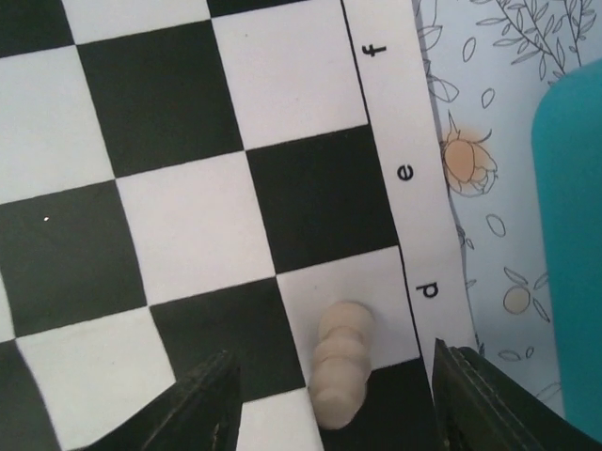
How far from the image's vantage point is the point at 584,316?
10.8 centimetres

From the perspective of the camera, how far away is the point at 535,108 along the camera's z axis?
11.9 cm

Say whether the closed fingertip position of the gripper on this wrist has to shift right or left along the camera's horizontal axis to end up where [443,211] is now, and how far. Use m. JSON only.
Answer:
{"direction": "right", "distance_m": 0.032}

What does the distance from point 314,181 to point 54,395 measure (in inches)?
3.86

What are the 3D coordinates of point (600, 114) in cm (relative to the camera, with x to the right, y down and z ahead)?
(7.2, -2.7, 9.0)

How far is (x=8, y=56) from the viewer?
11.6 centimetres

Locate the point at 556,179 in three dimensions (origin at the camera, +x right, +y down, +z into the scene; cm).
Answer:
(7.4, -1.3, 11.0)

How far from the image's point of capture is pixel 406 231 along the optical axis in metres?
0.119

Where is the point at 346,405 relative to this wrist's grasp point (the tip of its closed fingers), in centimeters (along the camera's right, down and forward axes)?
(0.0, 0.8, 0.1)

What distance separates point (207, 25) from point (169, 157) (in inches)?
1.50

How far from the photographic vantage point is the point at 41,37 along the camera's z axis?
115mm

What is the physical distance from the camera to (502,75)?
0.118 meters

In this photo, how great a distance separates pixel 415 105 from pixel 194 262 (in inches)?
3.10

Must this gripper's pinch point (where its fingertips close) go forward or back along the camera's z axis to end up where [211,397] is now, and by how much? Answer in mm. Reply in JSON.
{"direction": "back", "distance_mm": 17}

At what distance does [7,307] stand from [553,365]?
168 mm

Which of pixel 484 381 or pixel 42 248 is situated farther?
pixel 42 248

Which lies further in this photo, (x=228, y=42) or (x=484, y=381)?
(x=228, y=42)

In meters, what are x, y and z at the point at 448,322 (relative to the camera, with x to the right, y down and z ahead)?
(0.046, 0.031, 0.123)

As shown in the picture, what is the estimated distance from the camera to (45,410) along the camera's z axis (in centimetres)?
12.3

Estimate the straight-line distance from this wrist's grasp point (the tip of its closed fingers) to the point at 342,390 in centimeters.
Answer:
0.5

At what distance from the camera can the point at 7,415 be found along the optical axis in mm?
123

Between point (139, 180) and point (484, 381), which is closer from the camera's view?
point (484, 381)

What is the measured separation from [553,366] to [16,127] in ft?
0.582

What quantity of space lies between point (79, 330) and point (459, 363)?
0.105 meters

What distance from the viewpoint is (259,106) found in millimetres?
117
